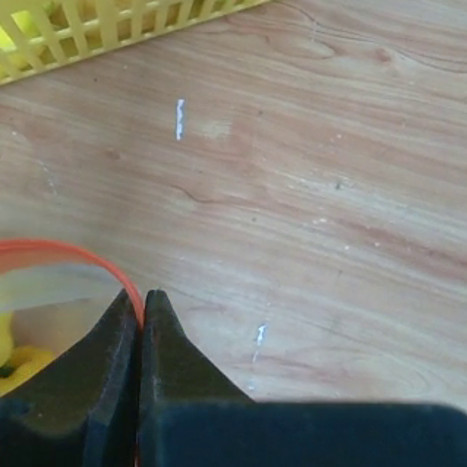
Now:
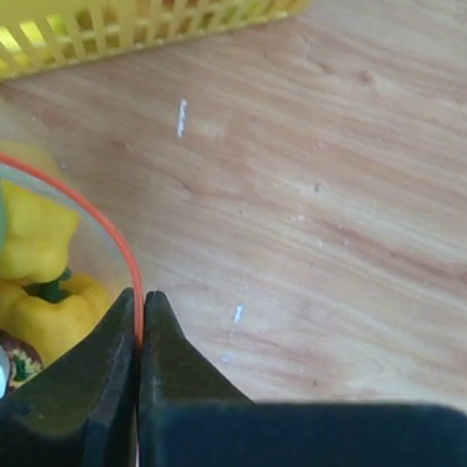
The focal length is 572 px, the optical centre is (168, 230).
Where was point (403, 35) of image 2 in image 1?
[421, 6]
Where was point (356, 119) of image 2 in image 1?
[376, 104]
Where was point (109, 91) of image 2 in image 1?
[95, 96]
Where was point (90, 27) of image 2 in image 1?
[65, 23]
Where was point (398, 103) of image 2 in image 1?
[422, 82]
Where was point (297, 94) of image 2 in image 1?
[307, 81]
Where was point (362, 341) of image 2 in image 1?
[403, 355]
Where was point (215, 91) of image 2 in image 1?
[215, 86]
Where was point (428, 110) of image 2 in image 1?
[456, 87]
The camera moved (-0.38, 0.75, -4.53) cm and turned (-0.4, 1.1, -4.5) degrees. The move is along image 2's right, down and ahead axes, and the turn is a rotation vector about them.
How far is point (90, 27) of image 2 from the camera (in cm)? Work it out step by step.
Match in image 1: (65, 23)
Lens distortion: small
Corrected for the turn = (65, 23) rotated by (0.4, -1.1, 4.5) degrees = (70, 10)
Parallax in x = 70 − 90 = -20 px
Pixels from centre = 70 − 168 = -98 px
Depth = (focal length × move right − pixels from centre × move ahead) / parallax = (572 × (-0.38) − (-98) × (-4.53)) / (-20) = (-217.36 − 443.94) / (-20) = -661.3 / (-20) = 33.1 cm
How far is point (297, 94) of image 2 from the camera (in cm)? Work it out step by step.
Match in image 1: (307, 81)
Lens distortion: small
Corrected for the turn = (307, 81) rotated by (0.4, -1.1, 4.5) degrees = (307, 88)
Parallax in x = 307 − 297 = 10 px
Pixels from centre = 307 − 168 = 139 px
Depth = (focal length × move right − pixels from centre × move ahead) / parallax = (572 × (-0.38) − 139 × (-4.53)) / 10 = (-217.36 − (-629.67)) / 10 = 412.31 / 10 = 41.2 cm
